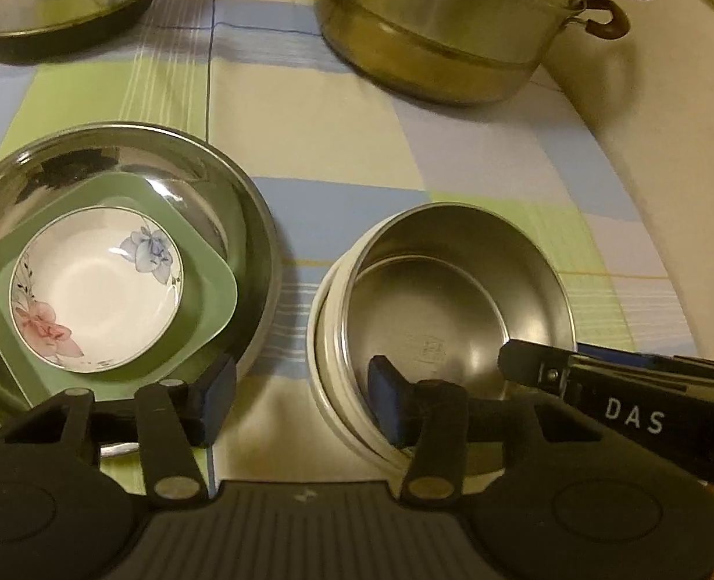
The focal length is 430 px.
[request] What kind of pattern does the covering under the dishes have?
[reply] The covering has a pattern of coloured checks or patches with thin stripes.
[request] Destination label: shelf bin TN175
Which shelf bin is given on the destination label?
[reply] The destination label gives shelf bin TN175.
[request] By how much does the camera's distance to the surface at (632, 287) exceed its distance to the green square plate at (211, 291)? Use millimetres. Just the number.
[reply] 121
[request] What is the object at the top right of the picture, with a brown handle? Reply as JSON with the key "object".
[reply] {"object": "metal cooking pot"}
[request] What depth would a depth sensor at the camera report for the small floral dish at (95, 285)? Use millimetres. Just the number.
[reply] 216
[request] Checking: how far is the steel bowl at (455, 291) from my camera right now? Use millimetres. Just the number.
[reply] 206
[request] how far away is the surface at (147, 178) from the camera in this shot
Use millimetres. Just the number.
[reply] 245
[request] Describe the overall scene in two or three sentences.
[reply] Several pieces of kitchenware are set out on a patterned tablecloth, including nested dishes on the left and a stack with a metal container on the right. A metal pot stands towards the back. Black gripper parts reach in from the bottom and right edges.
